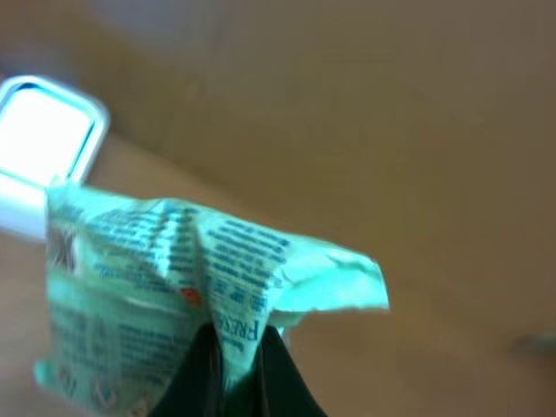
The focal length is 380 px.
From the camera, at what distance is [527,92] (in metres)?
0.329

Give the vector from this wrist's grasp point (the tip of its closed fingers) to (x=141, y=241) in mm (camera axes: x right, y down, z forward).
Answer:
(-28, -25, 4)

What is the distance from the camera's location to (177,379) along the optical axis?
64 mm

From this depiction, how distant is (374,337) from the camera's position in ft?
1.615

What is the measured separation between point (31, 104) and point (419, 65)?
1.130 ft

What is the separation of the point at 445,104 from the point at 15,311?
17.03 inches

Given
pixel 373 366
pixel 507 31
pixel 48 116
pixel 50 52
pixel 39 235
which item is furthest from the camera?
pixel 373 366

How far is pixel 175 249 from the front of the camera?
95 millimetres

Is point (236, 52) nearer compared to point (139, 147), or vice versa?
point (236, 52)

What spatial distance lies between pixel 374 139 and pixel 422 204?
119 millimetres

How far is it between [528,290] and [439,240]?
0.517ft

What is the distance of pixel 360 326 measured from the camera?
48.8 centimetres

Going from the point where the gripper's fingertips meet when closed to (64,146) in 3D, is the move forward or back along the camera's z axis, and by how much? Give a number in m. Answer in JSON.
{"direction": "forward", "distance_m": 0.229}

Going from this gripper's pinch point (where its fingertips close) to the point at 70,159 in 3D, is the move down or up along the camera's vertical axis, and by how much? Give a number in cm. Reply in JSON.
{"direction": "up", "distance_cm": 7.9}

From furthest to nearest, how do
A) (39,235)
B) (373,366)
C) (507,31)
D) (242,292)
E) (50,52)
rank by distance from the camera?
(373,366), (50,52), (39,235), (507,31), (242,292)

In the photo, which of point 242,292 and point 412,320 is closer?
point 242,292

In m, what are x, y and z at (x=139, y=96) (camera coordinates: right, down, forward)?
(-0.163, -0.132, 0.428)

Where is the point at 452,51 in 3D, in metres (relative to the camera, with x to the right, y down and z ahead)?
(0.141, -0.127, 0.316)

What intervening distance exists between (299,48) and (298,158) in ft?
0.467

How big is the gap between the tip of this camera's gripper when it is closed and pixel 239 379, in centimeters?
1.8

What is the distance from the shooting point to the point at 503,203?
44.2 cm

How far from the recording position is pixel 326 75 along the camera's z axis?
0.358m

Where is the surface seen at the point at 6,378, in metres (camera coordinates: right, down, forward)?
(-0.227, 0.142, 0.293)

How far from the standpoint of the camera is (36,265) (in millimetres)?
338

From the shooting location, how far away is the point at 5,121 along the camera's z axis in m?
0.309

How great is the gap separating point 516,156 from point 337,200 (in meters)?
0.196
